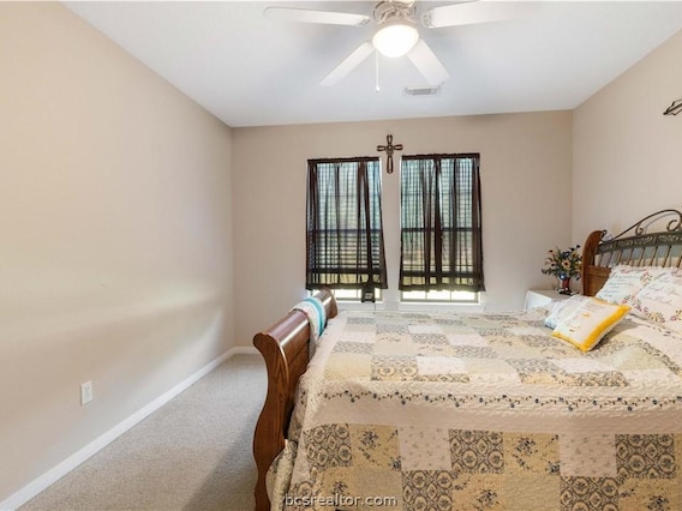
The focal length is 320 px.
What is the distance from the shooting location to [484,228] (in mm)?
3476

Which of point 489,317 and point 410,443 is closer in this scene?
point 410,443

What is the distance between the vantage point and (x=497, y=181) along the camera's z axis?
345 cm

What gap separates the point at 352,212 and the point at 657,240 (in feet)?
8.19

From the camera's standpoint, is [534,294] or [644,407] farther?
[534,294]

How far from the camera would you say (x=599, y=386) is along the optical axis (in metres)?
1.29

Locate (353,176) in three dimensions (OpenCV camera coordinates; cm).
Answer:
(14, -88, 362)

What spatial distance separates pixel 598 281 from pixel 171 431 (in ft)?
11.2

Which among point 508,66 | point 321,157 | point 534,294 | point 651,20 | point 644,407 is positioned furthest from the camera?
point 321,157

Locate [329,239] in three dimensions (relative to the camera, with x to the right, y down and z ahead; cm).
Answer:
(-13, -18, 367)

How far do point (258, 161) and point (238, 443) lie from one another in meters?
2.87

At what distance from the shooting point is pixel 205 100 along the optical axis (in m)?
3.04

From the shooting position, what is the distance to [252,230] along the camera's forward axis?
380 cm

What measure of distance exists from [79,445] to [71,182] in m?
1.56

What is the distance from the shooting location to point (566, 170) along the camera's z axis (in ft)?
11.0

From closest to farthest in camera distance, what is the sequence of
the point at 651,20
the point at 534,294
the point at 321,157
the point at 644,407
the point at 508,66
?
the point at 644,407, the point at 651,20, the point at 508,66, the point at 534,294, the point at 321,157

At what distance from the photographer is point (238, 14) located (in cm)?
190

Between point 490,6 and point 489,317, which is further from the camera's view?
point 489,317

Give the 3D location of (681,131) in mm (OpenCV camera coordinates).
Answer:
(2159, -788, 2046)

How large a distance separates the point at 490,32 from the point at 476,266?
2.14 m

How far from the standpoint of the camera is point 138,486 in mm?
1734

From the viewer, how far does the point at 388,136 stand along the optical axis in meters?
3.55

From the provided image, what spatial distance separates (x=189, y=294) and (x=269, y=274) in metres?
0.98
